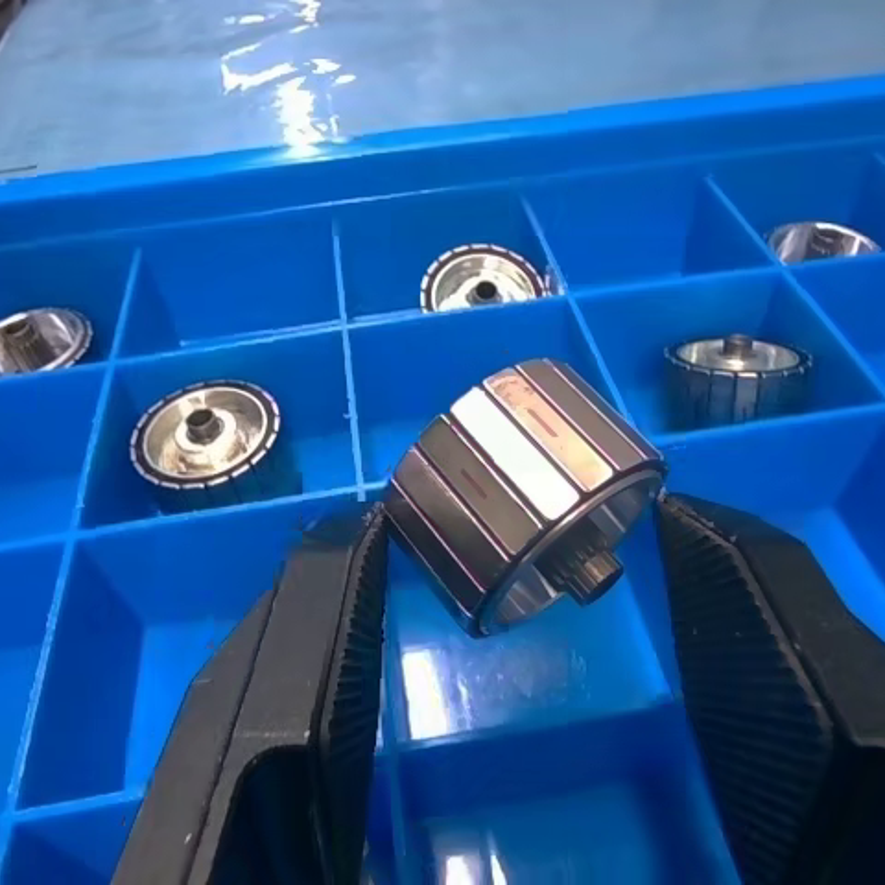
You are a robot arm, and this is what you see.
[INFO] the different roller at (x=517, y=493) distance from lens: 90 millimeters
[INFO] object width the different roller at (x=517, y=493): 33 millimeters
